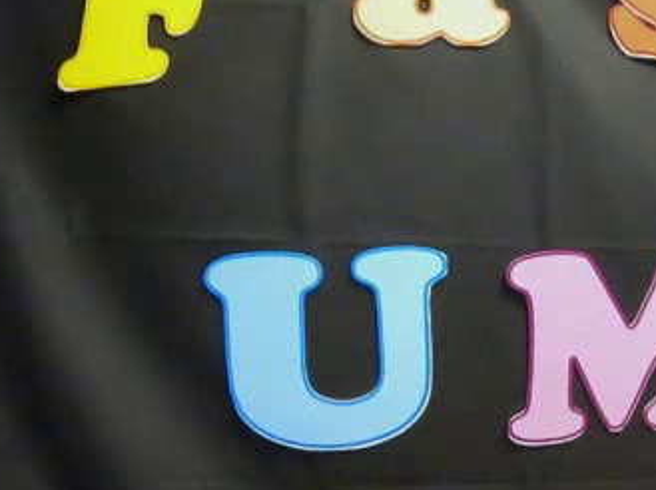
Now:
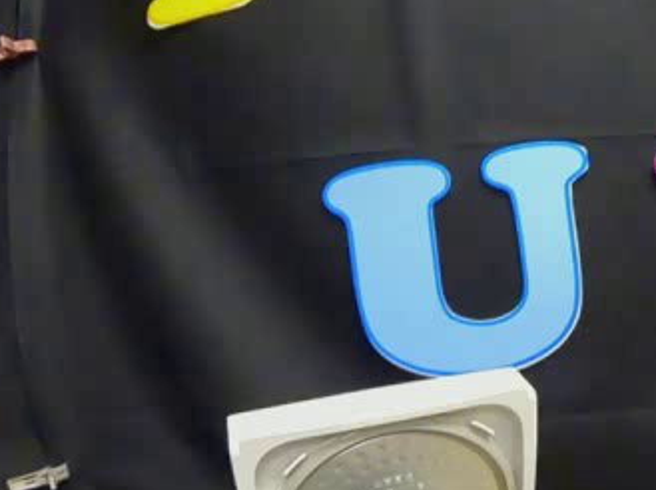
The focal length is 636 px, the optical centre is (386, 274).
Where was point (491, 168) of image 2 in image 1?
[360, 266]
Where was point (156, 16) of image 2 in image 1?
[66, 79]
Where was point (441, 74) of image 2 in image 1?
[325, 173]
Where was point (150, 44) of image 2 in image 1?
[56, 104]
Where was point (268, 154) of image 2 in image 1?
[156, 229]
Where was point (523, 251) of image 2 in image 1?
[382, 343]
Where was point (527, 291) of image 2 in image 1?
[383, 378]
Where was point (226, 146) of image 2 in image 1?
[117, 215]
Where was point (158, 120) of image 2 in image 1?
[55, 180]
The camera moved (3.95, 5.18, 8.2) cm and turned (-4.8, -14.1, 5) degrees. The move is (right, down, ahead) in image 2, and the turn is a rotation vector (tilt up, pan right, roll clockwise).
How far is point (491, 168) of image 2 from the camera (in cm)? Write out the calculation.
Same point in image 1: (360, 266)
Lens distortion: too large to triangulate
Depth ≈ 74.9 cm
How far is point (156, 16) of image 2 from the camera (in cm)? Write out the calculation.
Same point in image 1: (66, 79)
Lens distortion: too large to triangulate
Depth ≈ 83.8 cm
